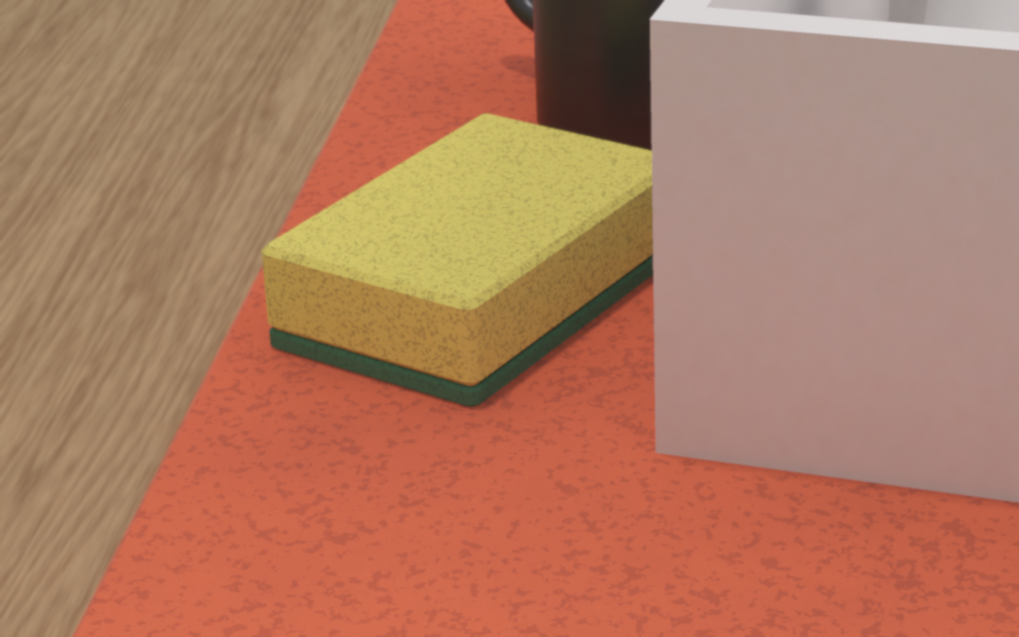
measured distance pixel (940, 408) to the sponge at (466, 259): 0.14 m
measured distance pixel (935, 1) to pixel (587, 21): 0.18 m
measured distance pixel (892, 13) to pixel (212, 11): 2.20 m
measured distance pixel (436, 186) to pixel (942, 174): 0.19 m
depth order pixel (436, 186) vs pixel (940, 408) - farther: pixel (436, 186)
sensor-to-sponge at (466, 259) distance: 0.70 m
